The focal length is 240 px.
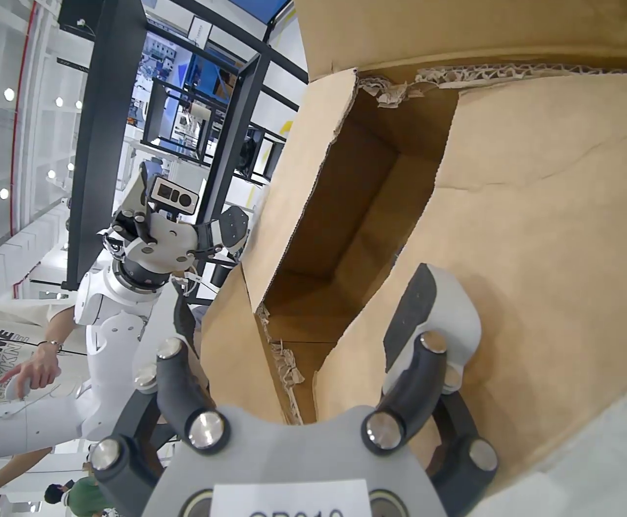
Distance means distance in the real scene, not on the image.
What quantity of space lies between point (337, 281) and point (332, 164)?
0.172 m

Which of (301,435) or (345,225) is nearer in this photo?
(301,435)

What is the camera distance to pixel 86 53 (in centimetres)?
284.7

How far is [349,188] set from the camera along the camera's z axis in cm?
32.2

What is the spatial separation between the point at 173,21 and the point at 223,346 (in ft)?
12.698

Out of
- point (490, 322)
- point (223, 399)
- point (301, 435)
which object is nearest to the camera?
point (301, 435)

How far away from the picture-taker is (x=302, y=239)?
33.6cm

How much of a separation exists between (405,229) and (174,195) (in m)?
0.313

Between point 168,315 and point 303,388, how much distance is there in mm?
140

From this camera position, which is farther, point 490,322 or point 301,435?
point 490,322

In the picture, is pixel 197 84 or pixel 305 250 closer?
pixel 305 250

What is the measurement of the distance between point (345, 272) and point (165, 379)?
1.014ft

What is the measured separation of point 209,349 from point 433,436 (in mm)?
261

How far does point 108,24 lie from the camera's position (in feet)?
1.405

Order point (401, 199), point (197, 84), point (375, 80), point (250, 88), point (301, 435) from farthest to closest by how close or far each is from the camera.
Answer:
point (197, 84) > point (250, 88) > point (401, 199) > point (375, 80) > point (301, 435)

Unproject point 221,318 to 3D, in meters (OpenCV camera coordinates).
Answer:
(-0.111, 0.073, 0.298)

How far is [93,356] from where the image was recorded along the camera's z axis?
0.329m

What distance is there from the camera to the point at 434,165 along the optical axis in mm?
274

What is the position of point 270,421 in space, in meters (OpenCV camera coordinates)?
(-0.029, 0.116, 0.173)

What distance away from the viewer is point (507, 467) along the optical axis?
0.260ft

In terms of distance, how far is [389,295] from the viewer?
0.488 feet

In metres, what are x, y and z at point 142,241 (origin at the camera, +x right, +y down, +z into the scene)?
(-0.181, -0.022, 0.252)

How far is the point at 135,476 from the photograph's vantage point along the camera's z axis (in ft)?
0.176
